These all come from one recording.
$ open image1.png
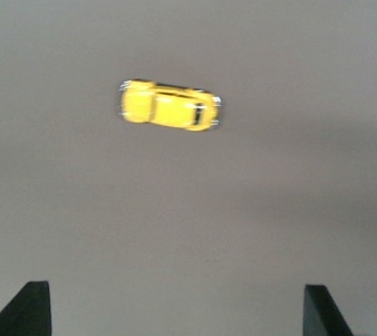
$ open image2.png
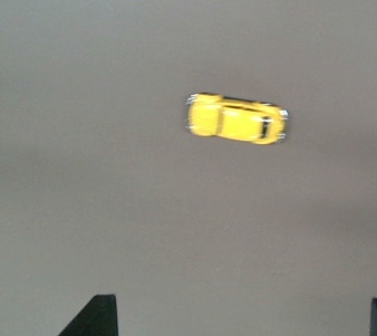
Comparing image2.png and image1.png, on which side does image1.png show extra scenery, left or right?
right

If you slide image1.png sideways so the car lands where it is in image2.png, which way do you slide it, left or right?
right

